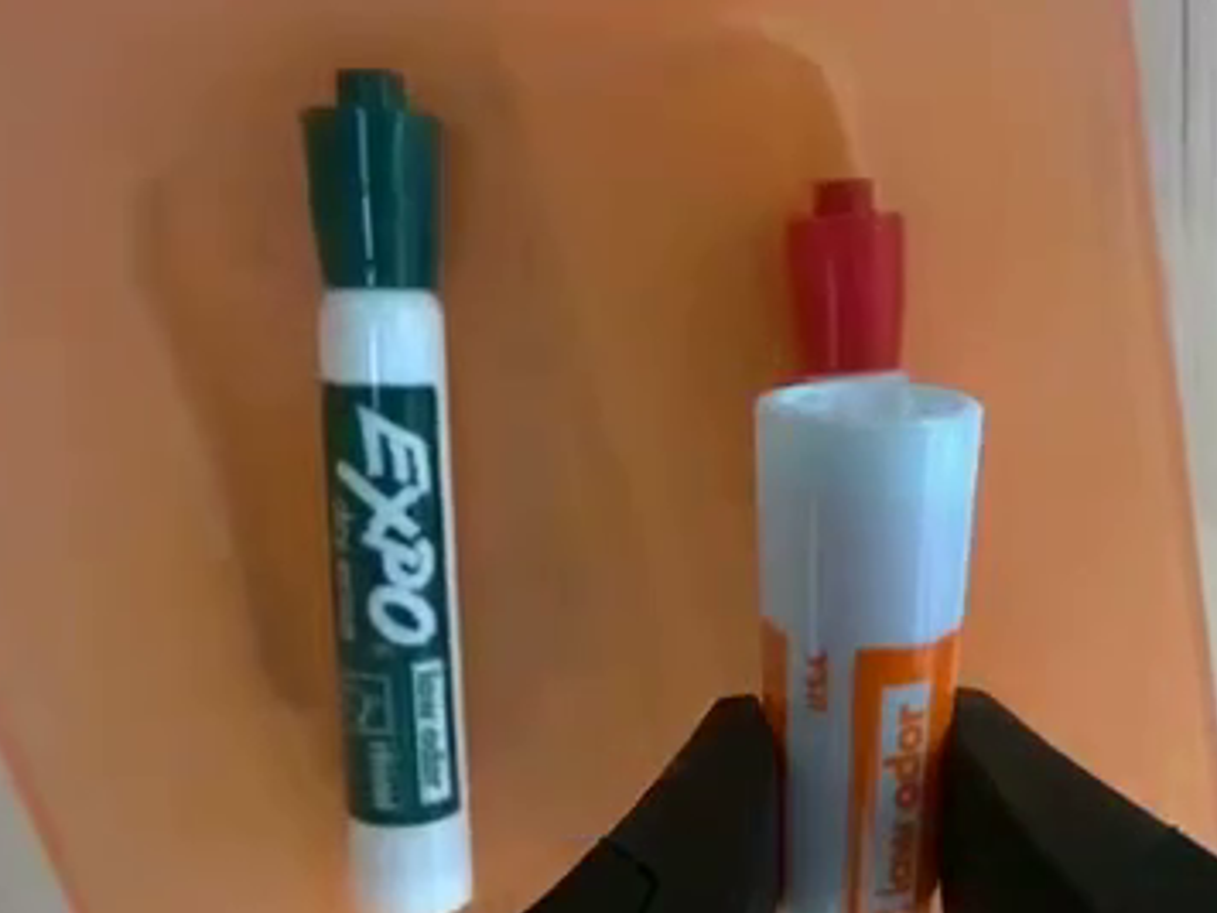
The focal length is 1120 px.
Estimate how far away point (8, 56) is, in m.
0.15
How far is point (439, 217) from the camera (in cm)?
16.0
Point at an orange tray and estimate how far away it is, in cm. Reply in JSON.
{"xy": [599, 165], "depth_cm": 16.8}
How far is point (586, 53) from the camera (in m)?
0.16
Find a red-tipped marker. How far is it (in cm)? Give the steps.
Pixel: (849, 288)
Endpoints: (791, 276), (900, 276)
Span in the image = 900 - 791 = 109 px
Real span: about 1.7 cm
Distance = focal length * real span / span in the image = 1120 * 1.7 / 109 = 17.5 cm
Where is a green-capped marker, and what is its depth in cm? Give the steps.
Pixel: (388, 504)
Endpoints: (326, 501), (448, 493)
Span in the image = sqrt((448 - 326)^2 + (501 - 493)^2) = 122 px
Real span: about 1.6 cm
Distance = focal length * real span / span in the image = 1120 * 1.6 / 122 = 14.7 cm
